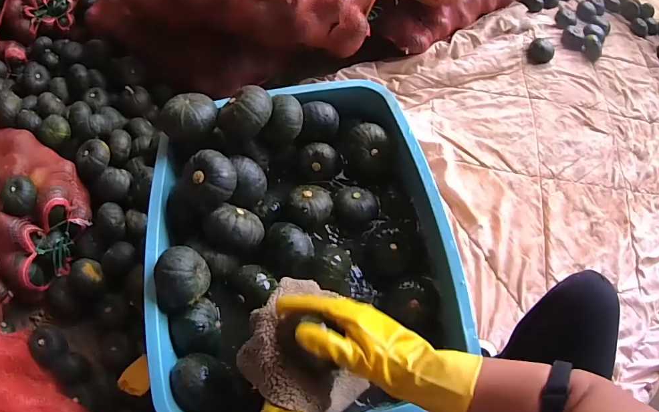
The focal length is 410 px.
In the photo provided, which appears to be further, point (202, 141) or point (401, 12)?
point (401, 12)

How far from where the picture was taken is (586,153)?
3.372 feet

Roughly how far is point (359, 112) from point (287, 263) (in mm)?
303

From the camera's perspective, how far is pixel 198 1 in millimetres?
931

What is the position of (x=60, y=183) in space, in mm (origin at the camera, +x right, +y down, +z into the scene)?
(-624, -29, 814)

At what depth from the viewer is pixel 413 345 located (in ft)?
1.415

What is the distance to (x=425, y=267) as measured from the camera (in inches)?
25.11

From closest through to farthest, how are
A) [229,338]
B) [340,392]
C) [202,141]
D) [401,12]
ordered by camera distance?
[340,392]
[229,338]
[202,141]
[401,12]

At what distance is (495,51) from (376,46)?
1.310 feet

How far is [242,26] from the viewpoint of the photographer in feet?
3.193

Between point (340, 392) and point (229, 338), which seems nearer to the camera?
point (340, 392)

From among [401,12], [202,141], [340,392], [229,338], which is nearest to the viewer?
[340,392]

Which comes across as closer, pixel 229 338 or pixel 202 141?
pixel 229 338

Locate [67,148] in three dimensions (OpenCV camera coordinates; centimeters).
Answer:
(-66.6, -12.4, 89.1)

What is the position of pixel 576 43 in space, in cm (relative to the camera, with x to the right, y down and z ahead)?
(90.4, -52.6, 119.7)

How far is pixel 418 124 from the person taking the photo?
3.548ft

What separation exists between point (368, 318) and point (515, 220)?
2.137ft

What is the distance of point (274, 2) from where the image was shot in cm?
93.3

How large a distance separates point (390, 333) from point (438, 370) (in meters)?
0.070

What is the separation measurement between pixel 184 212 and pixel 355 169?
0.305 m

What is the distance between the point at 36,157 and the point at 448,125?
109.1cm

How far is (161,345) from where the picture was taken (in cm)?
53.1

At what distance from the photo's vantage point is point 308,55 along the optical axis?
109.3 centimetres
